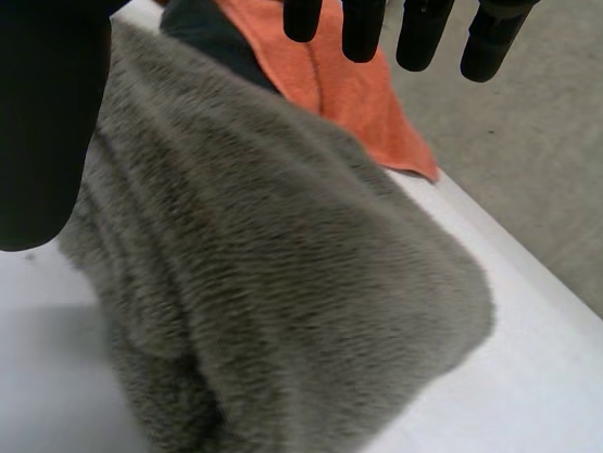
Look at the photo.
- distance camera to the dark garment at (205, 30): 41 centimeters
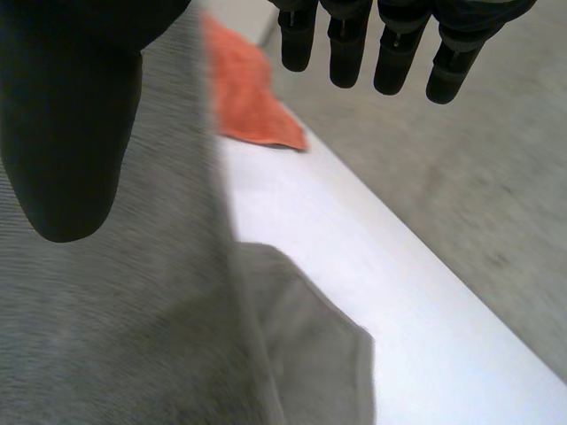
- distance camera to the orange cloth at (249, 98): 57 centimeters
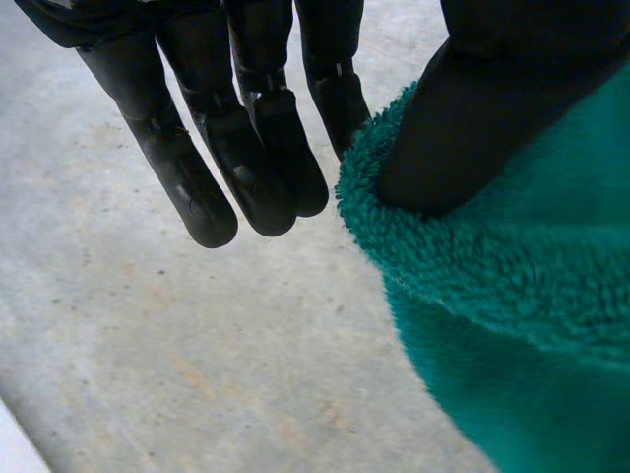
- distance camera to pixel (7, 378): 59 centimeters
